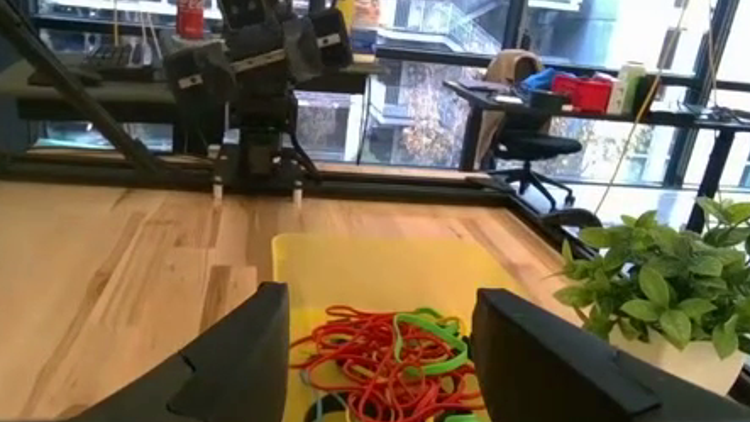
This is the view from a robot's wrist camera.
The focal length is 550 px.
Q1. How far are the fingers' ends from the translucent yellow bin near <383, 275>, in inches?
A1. roughly 14.9 in

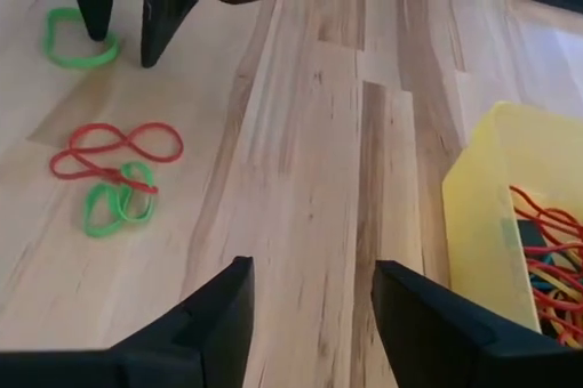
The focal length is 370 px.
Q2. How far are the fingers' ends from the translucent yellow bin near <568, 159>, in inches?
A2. roughly 9.4 in

